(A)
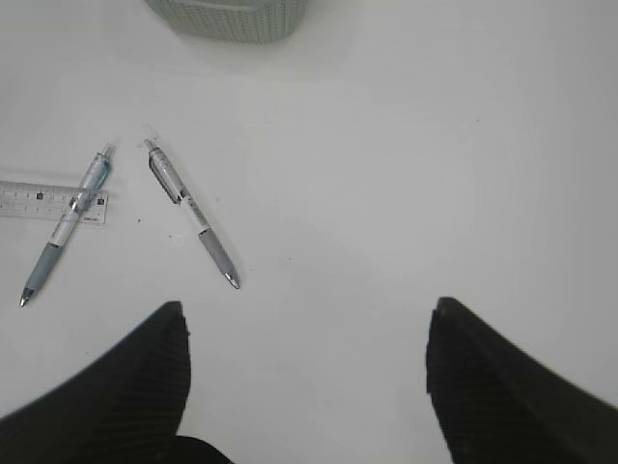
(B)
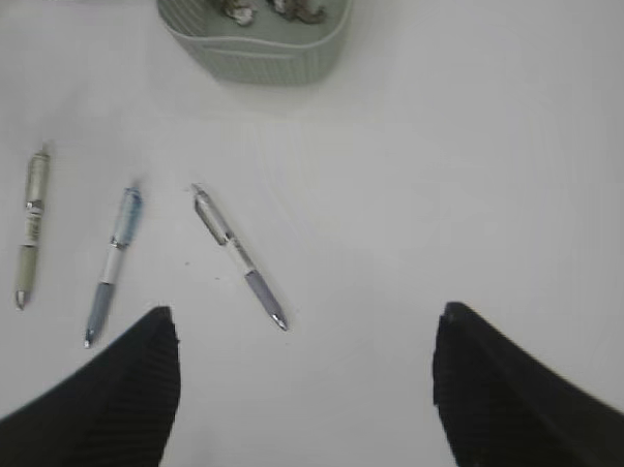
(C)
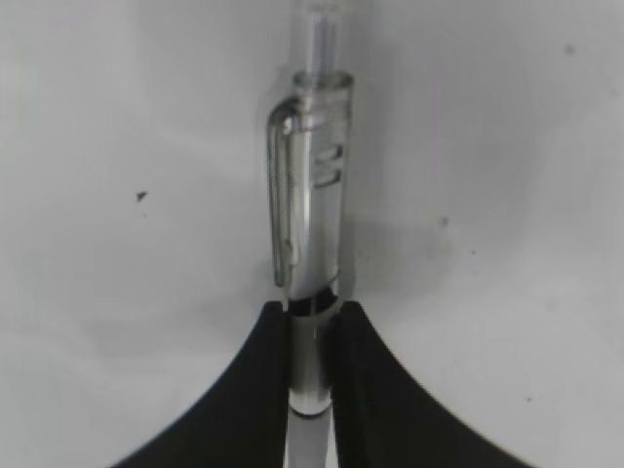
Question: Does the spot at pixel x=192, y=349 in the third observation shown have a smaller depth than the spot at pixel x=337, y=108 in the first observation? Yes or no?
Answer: yes

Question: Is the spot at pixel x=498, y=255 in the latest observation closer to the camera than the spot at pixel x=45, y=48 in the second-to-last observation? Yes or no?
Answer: yes

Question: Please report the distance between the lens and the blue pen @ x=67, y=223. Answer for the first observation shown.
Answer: 16 inches

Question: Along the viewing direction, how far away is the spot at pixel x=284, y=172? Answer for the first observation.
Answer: 16 inches

